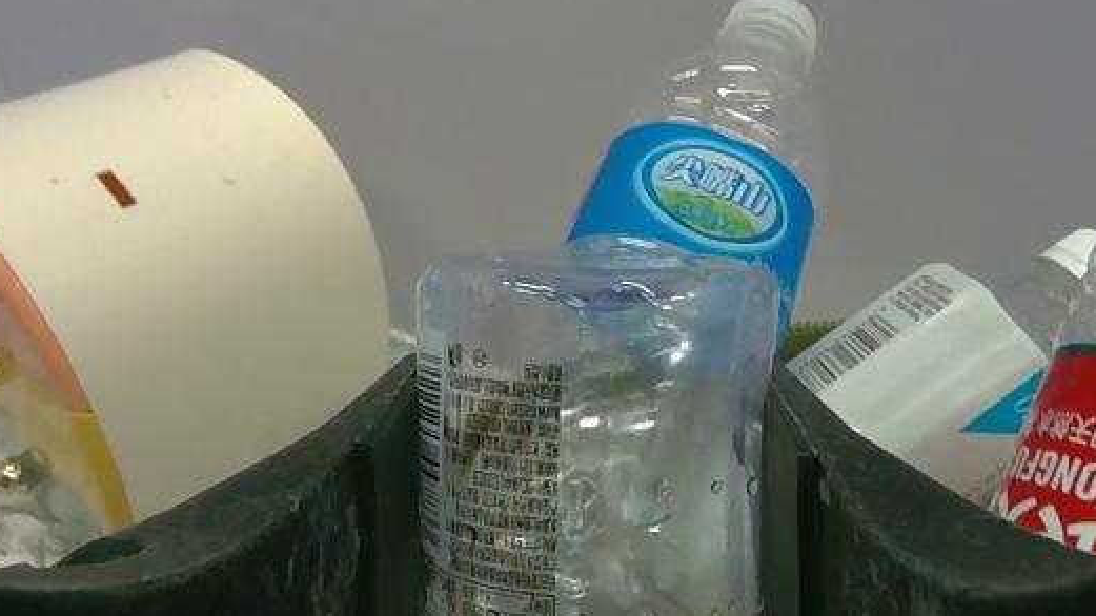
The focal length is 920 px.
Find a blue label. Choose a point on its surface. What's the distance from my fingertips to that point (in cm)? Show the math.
Where the fingertips would meet: pixel (591, 375), depth ≈ 14.9 cm
Blue label: pixel (691, 192), depth ≈ 23.2 cm
Forward = object depth − fingertip depth = 23.2 − 14.9 = 8.3 cm
Right of the fingertips ≈ 2.1 cm
Down from the fingertips ≈ -3.6 cm
Straight-line distance = √(forward² + right² + down²) = √(8.3² + 2.1² + (-3.6)²) = 9.3 cm
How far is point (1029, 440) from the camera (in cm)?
16.6
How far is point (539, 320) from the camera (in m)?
0.12
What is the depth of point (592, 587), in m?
0.11
